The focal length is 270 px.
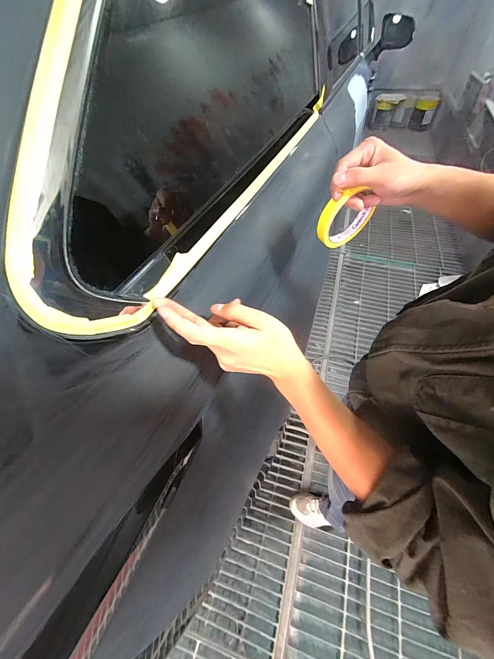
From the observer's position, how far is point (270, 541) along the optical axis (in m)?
1.12

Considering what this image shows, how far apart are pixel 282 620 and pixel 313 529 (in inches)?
12.05

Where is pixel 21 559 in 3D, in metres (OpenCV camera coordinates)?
(-0.170, 0.173, 0.202)

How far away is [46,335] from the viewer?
0.20 m

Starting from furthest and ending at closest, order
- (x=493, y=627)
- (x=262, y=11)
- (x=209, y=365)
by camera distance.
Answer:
(x=262, y=11)
(x=209, y=365)
(x=493, y=627)

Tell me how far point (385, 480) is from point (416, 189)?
0.34m

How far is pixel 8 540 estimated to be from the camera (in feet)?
0.65

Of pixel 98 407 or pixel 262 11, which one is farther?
pixel 262 11

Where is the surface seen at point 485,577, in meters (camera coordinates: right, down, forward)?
(0.172, 0.179, 0.193)

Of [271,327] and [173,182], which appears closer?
[271,327]

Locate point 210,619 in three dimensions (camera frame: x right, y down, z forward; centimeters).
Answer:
(-13.8, 108.6, 100.3)

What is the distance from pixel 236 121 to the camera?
154.1 cm

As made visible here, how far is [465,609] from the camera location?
19.6 centimetres

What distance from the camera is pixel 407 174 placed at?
12.67 inches

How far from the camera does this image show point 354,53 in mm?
1739

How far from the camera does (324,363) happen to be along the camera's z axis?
1.58 metres

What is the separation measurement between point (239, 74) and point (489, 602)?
1.73 meters

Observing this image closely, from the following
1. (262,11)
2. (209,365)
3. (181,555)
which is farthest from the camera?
(262,11)

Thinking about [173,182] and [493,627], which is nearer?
[493,627]

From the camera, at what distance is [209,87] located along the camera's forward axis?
112.4cm

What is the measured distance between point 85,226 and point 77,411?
0.53 m

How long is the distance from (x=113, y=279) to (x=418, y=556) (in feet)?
2.43

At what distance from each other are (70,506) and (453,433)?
13.25 inches
